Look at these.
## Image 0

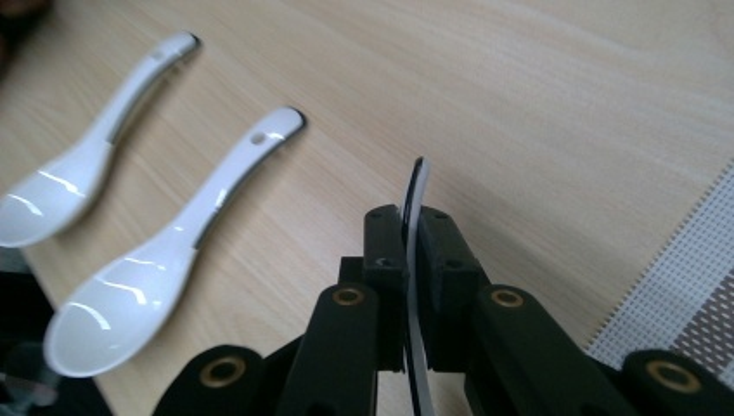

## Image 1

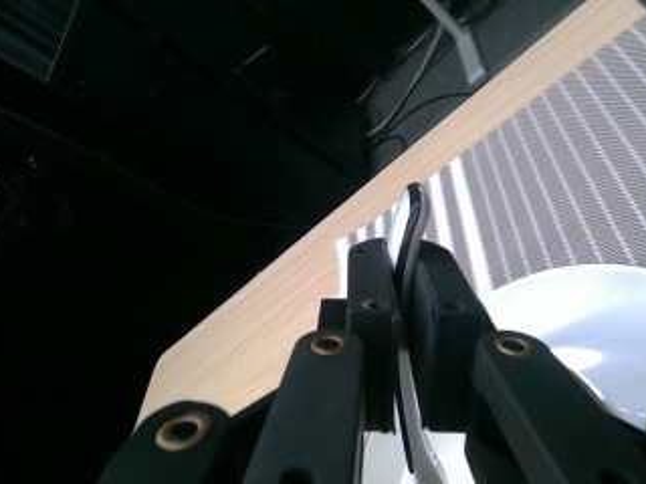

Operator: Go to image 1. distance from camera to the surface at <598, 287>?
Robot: 19.6 cm
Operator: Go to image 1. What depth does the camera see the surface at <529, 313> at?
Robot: 22.4 cm
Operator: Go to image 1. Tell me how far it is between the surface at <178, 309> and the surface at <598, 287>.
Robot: 146.0 cm
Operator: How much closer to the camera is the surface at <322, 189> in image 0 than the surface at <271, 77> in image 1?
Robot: 137.7 cm
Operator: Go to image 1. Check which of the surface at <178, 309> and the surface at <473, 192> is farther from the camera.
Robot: The surface at <178, 309>
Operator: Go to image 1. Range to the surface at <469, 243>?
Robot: 29.6 cm
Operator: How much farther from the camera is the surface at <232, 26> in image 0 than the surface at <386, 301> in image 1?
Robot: 11.0 cm
